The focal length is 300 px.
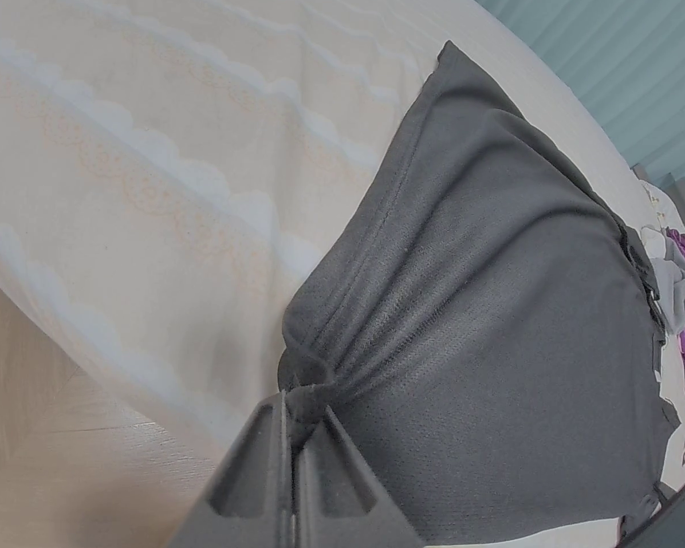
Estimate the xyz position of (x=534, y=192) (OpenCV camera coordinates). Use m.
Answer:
(0.158, -0.063, 0.220)

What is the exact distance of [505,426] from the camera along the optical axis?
0.14 metres

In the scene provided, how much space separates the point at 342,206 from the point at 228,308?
74 mm

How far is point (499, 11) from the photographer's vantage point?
1.02 m

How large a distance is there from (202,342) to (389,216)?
105mm

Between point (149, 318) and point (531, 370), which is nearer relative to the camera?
point (149, 318)

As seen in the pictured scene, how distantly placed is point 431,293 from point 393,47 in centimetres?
25.3

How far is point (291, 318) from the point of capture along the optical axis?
0.11 metres

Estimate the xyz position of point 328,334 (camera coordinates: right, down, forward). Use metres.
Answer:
(-0.005, 0.024, 0.116)

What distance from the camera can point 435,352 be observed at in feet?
0.46

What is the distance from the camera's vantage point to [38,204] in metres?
0.08

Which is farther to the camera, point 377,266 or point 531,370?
point 531,370

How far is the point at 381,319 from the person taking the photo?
12.9 cm

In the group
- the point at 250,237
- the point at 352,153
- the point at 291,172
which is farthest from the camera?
the point at 352,153

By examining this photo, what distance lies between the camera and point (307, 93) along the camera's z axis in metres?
0.16

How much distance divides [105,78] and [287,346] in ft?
0.54

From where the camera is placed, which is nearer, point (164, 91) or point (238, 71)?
point (164, 91)

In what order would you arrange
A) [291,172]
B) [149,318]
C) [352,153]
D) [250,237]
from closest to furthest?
[149,318] → [250,237] → [291,172] → [352,153]

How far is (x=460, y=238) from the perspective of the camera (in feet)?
0.54

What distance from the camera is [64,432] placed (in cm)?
34.3

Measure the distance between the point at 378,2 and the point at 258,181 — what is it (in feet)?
1.23

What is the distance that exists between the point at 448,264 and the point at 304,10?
0.26m

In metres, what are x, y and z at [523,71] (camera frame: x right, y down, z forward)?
(0.420, -0.431, 0.529)
